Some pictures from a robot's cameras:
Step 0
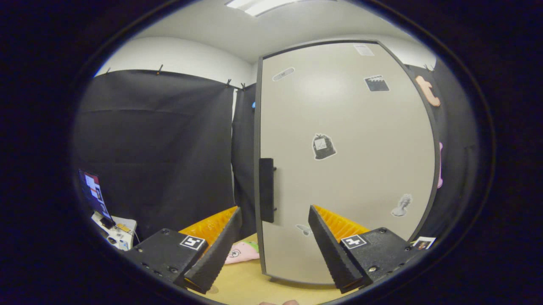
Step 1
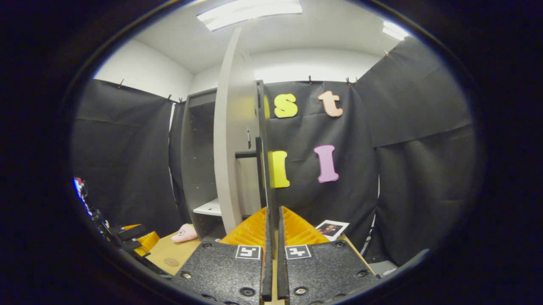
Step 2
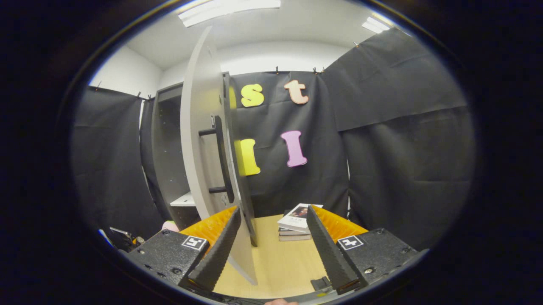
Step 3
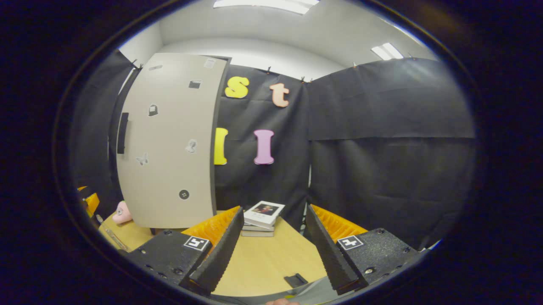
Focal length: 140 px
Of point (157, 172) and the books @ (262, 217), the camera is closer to point (157, 172).
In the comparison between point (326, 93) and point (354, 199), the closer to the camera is point (354, 199).
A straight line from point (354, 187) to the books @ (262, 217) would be 59 cm long.
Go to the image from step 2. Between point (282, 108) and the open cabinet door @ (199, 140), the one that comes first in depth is the open cabinet door @ (199, 140).
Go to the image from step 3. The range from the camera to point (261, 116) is 99 cm.
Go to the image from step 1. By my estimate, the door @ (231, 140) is 14 cm from the camera.
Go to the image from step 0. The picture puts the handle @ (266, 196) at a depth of 26 cm.
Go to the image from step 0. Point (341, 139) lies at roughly 21 cm from the camera.
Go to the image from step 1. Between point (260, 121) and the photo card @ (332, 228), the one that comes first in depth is point (260, 121).
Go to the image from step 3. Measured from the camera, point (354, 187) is 72 cm away.
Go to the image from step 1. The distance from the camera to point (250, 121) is 28 cm.
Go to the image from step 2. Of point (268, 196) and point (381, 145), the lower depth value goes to point (381, 145).
